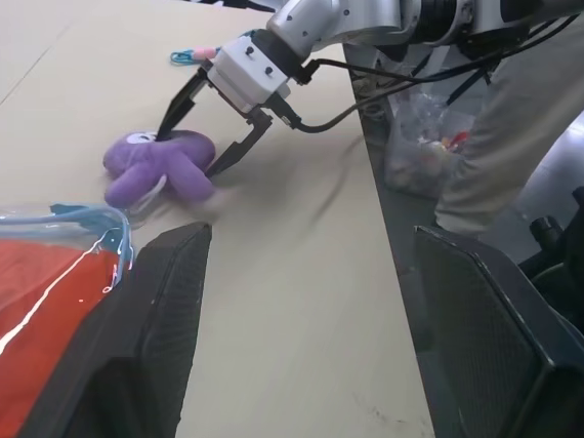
In camera coordinates, the point at 87,148 has a depth of 385 mm.
The Euclidean distance from the point at 54,242 to the point at 328,388 measures 224 mm.
In the depth comparison of the point at 419,178 and the point at 192,241, the closer one is the point at 192,241.
